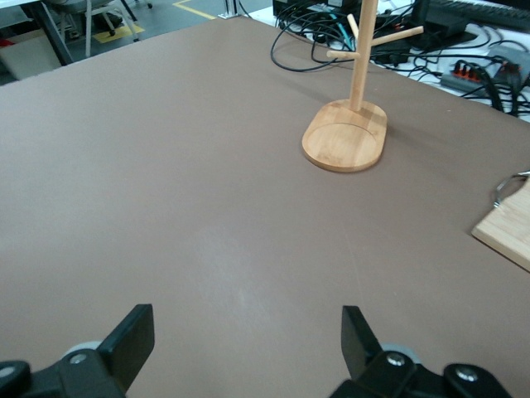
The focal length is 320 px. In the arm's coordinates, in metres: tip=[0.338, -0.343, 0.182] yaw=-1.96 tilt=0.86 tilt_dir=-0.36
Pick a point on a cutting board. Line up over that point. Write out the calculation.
Cutting board: pixel (505, 228)
Where the gripper would land: below the picture
Offset right in the picture ≈ 0.309 m
Offset up in the picture ≈ 0.186 m
Picture right, in the arm's axes = (cos(yaw), sin(yaw)) = (cos(-1.96), sin(-1.96)) = (-0.379, -0.925)
Picture up, in the arm's axes = (-sin(yaw), cos(yaw)) = (0.925, -0.379)
Move = offset right · picture right + offset up · picture up = 0.309 · (-0.379, -0.925) + 0.186 · (0.925, -0.379) = (0.055, -0.356) m
Goal = tip + move = (0.338, -0.343) + (0.055, -0.356) = (0.393, -0.699) m
Length of the move = √(0.055² + (-0.356)²) = 0.360 m
Lined up already (within 0.02 m)? 0.360 ≥ 0.02, so no
